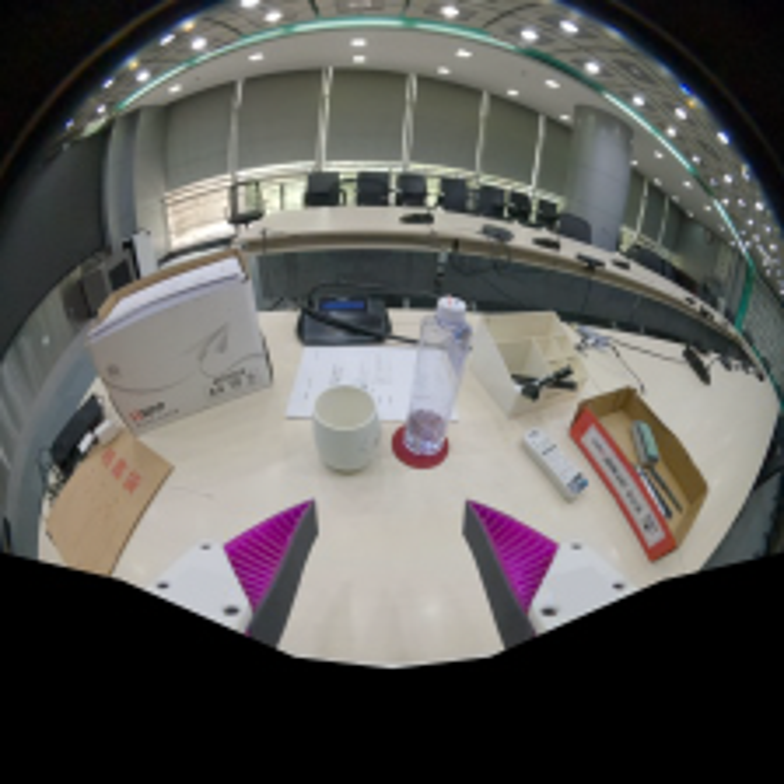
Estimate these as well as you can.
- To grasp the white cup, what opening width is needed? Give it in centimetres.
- Approx. 8.4 cm
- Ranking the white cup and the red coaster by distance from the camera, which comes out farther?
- The red coaster
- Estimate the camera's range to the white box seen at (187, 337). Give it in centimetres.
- Approx. 38.5 cm
